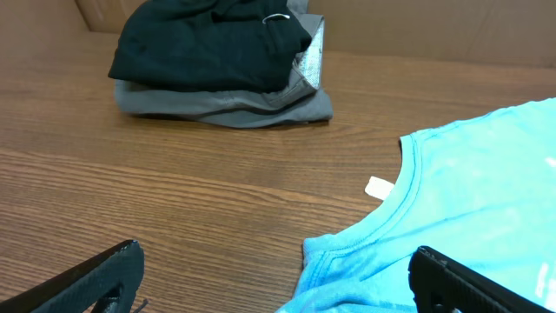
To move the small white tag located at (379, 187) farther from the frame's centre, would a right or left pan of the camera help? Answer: left
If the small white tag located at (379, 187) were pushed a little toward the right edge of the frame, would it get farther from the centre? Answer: yes
